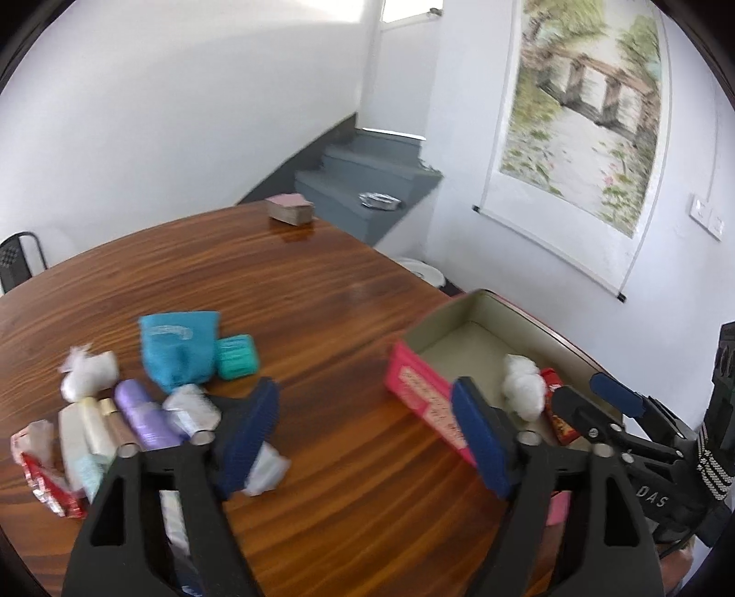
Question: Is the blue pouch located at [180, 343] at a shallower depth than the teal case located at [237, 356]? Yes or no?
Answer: yes

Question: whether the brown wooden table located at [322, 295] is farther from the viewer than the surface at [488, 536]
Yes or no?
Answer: yes

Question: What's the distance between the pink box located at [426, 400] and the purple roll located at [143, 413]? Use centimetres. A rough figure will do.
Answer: 25 cm

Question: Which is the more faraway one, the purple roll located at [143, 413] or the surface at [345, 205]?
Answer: the surface at [345, 205]

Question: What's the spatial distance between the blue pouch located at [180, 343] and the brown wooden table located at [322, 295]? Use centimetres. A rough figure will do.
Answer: 21 cm

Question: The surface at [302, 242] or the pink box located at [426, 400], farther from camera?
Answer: the surface at [302, 242]

